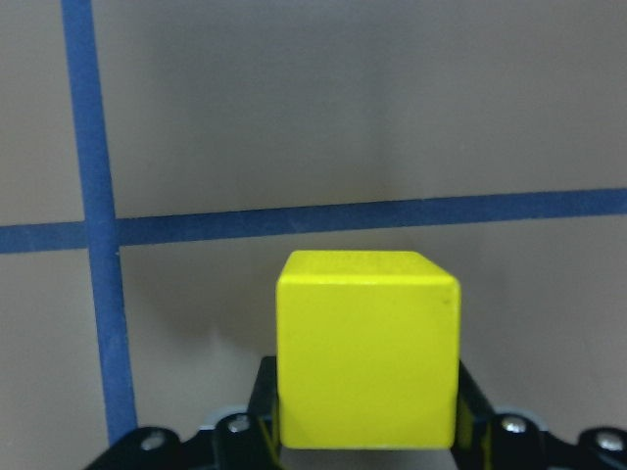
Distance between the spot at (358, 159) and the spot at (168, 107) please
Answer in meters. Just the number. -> 0.074
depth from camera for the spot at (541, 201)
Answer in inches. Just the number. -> 7.2
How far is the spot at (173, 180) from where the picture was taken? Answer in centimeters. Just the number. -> 17.5
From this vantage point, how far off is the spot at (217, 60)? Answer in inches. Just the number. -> 6.7
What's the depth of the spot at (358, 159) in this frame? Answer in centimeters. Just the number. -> 17.7
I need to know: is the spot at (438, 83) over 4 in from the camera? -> yes
